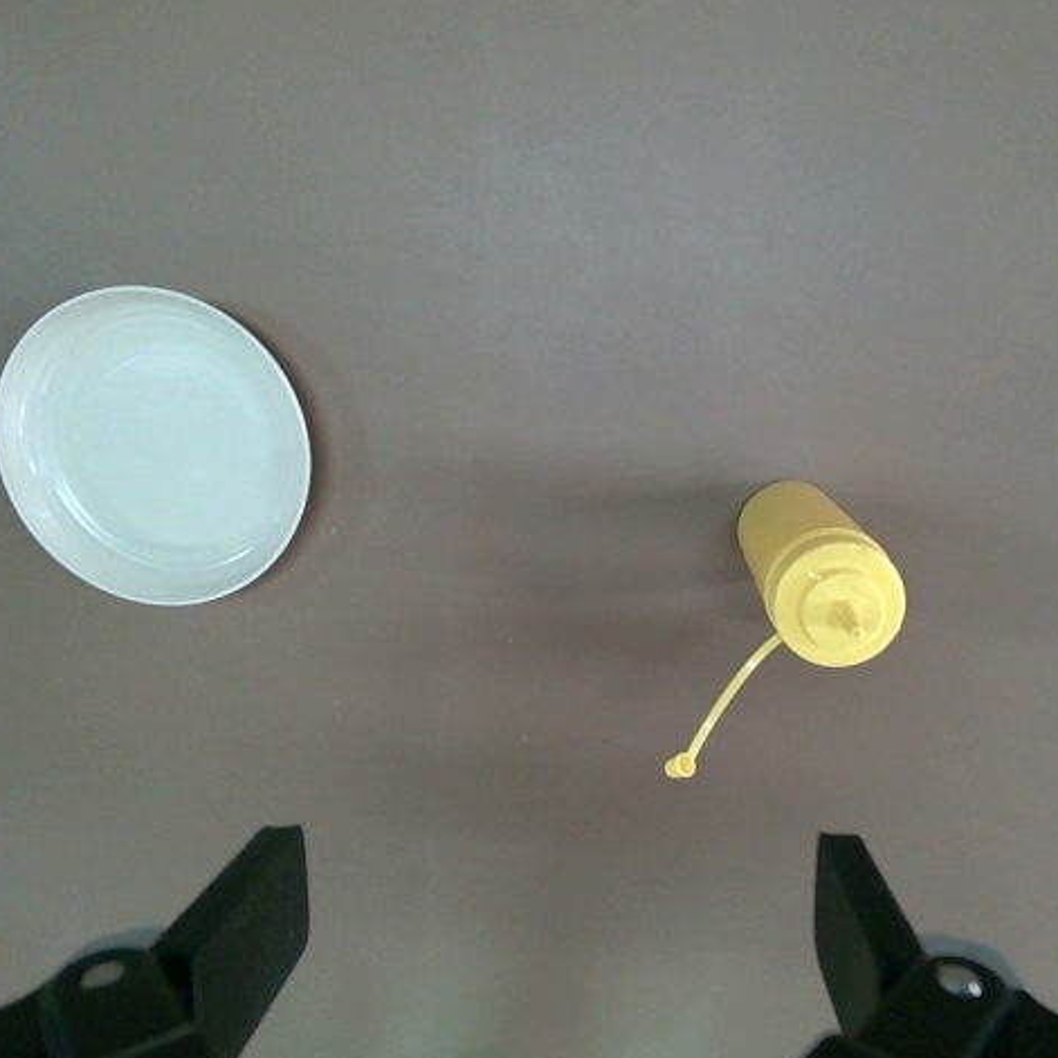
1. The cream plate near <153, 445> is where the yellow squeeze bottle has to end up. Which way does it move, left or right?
Left.
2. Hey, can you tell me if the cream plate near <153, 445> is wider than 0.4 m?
No.
